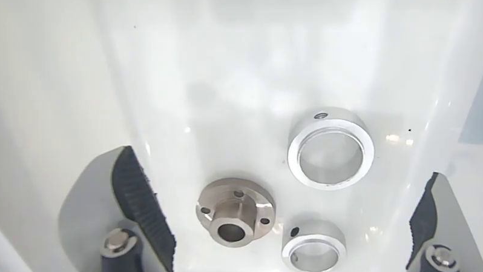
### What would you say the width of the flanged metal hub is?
4.6 cm

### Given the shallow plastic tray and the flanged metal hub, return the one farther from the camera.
the flanged metal hub

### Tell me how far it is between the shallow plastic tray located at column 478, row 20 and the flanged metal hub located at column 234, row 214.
16.7 cm

